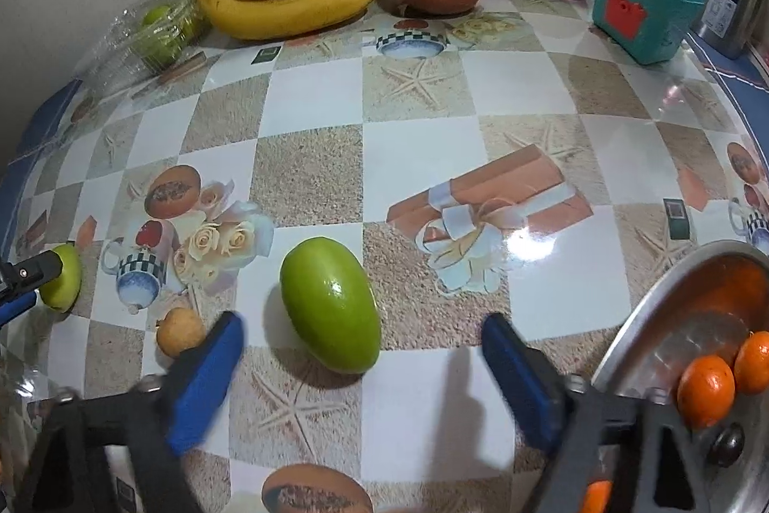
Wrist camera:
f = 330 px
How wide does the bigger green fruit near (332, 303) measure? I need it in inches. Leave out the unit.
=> 1.3
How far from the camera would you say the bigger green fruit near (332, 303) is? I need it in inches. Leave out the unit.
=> 4.6
